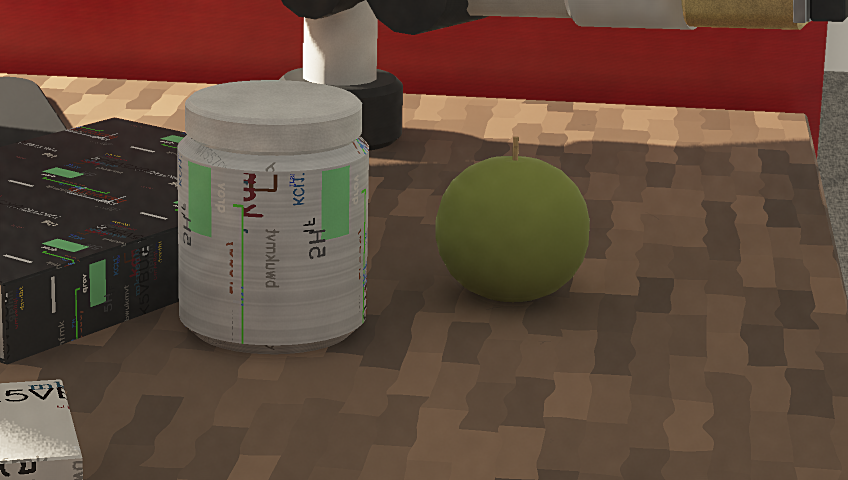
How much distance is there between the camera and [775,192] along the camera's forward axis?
1.132 m

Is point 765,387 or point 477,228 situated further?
point 477,228

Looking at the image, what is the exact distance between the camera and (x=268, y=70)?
1366 mm

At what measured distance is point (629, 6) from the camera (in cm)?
101.0

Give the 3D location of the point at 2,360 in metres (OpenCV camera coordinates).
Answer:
(-0.167, 0.048, 0.861)

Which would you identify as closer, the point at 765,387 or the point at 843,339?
the point at 765,387

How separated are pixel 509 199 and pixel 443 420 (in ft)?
0.448

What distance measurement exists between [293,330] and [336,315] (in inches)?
0.78

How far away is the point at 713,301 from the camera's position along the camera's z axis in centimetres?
95.7

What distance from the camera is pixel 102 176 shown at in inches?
39.53

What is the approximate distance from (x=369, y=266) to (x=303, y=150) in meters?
0.149

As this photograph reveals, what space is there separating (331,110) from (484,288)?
116 millimetres

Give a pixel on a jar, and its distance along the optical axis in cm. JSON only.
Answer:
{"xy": [272, 216], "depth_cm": 85.6}

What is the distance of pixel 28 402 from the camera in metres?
0.747

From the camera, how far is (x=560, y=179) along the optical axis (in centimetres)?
93.2

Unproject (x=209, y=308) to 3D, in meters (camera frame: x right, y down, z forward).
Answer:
(-0.086, 0.028, 0.875)

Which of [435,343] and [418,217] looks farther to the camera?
[418,217]

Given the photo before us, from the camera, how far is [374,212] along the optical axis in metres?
1.078
